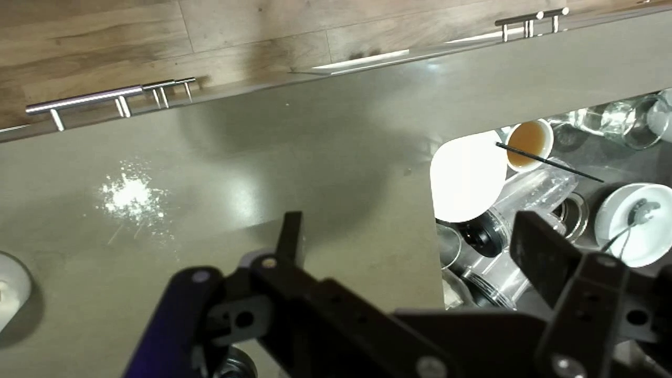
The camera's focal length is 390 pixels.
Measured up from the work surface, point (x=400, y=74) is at 0.0 cm.
